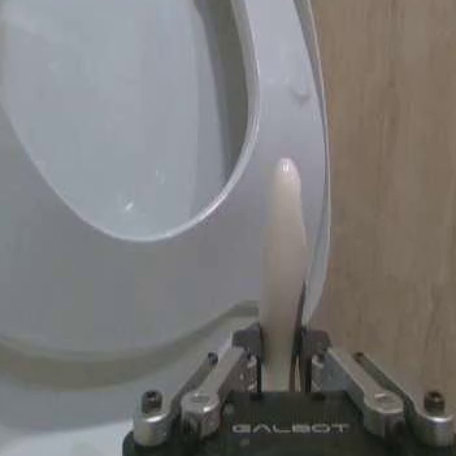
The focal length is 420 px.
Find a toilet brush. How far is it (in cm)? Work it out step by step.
Position in the image: (282, 256)
Edge pixels: (262, 272), (306, 276)
Apparent span = sqrt((306 - 262)^2 + (276 - 272)^2) = 44 px
Physical span ≈ 2.0 cm
Depth = focal length * physical span / apparent span = 420 * 2.0 / 44 = 19.1 cm
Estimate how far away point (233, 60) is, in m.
0.391
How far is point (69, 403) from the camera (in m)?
0.276
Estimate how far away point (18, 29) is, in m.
0.304
